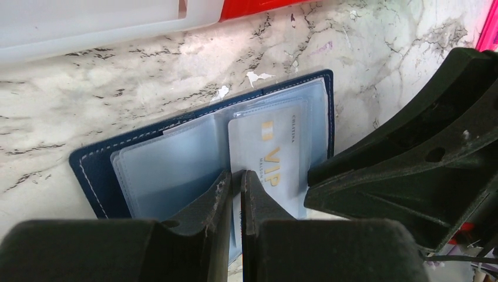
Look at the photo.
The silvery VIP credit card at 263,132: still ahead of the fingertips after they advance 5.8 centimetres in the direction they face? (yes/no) no
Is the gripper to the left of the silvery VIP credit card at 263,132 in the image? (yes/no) yes
